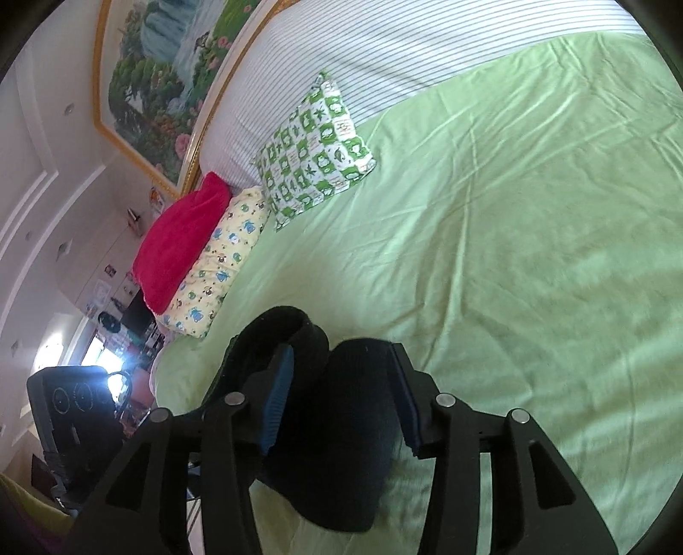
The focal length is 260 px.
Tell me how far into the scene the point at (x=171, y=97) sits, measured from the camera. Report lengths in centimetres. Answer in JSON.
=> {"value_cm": 75.4}
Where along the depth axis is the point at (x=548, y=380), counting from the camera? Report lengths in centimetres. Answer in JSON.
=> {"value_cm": 8.9}
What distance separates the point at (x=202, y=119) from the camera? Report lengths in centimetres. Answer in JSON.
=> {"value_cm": 83.0}
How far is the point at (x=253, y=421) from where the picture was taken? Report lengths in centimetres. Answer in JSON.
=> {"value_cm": 7.1}
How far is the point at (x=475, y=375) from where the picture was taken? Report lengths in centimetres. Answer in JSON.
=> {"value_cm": 12.7}
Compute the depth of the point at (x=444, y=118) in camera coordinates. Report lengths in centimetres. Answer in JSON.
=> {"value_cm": 32.2}
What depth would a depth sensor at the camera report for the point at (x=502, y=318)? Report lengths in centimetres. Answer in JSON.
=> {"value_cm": 13.3}
